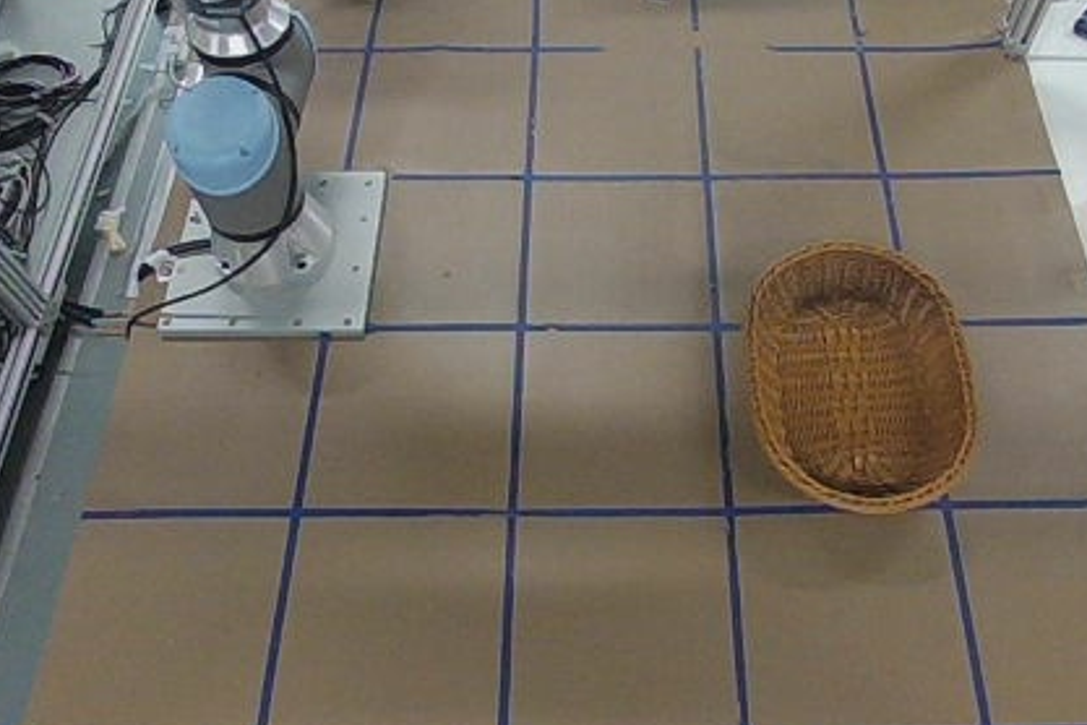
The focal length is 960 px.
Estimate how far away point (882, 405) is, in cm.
110.3
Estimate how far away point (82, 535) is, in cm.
105.6
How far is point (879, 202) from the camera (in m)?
1.271
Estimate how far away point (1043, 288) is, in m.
1.203
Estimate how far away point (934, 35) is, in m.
1.432
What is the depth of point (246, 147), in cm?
102.4
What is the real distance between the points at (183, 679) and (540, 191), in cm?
72.4
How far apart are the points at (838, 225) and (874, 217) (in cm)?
5.0
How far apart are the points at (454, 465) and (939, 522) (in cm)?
54.5
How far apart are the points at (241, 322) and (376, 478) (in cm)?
27.9
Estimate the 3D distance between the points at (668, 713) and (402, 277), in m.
0.624
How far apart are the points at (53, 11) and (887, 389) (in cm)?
238.0
